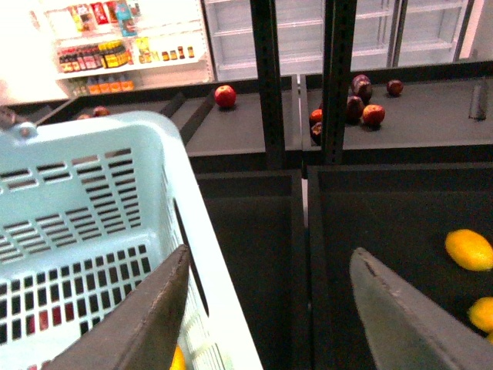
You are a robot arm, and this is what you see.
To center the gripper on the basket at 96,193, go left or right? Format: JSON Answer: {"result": "left"}
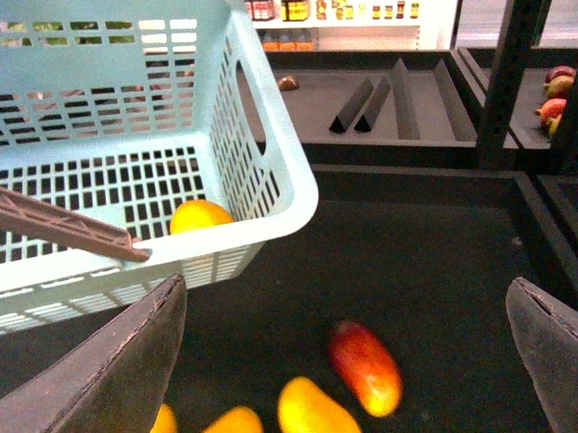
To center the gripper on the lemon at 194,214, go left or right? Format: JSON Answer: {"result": "left"}
